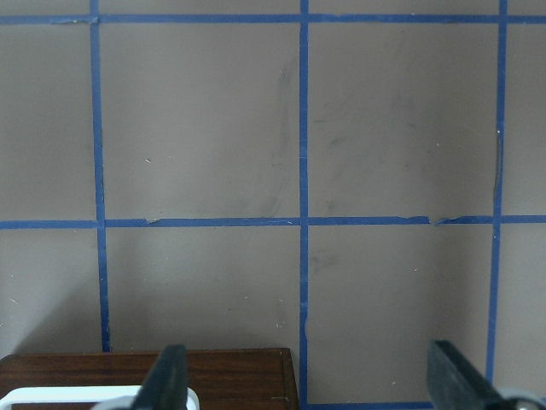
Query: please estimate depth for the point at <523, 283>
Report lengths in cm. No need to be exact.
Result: about 49 cm
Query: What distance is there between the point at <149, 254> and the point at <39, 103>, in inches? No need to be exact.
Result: about 9 in
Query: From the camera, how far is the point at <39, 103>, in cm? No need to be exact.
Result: about 46 cm
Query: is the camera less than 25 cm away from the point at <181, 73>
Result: nope
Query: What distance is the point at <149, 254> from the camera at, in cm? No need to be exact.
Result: about 48 cm
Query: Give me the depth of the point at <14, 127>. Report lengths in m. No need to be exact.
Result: about 0.46 m
